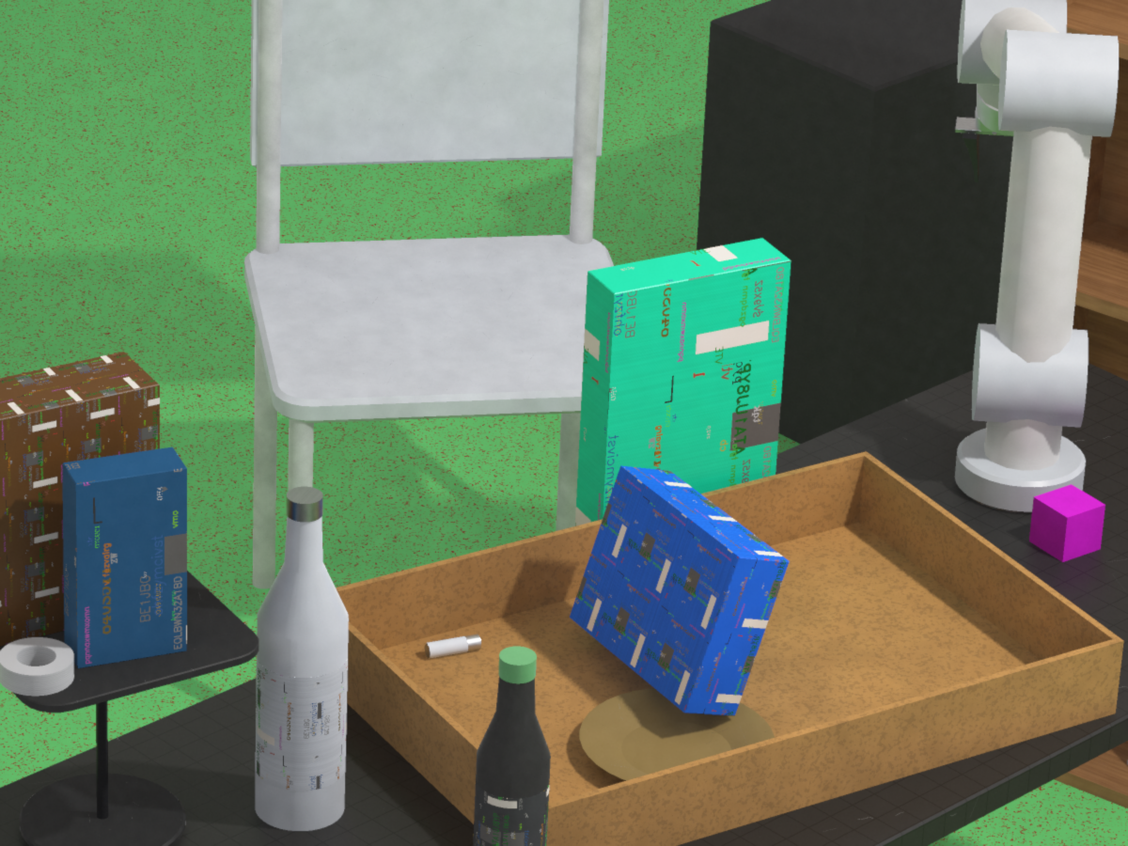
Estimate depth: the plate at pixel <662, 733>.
388 centimetres

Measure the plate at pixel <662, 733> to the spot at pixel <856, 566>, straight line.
37 centimetres

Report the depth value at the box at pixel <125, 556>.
354 centimetres

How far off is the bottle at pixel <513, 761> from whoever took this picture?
356 centimetres

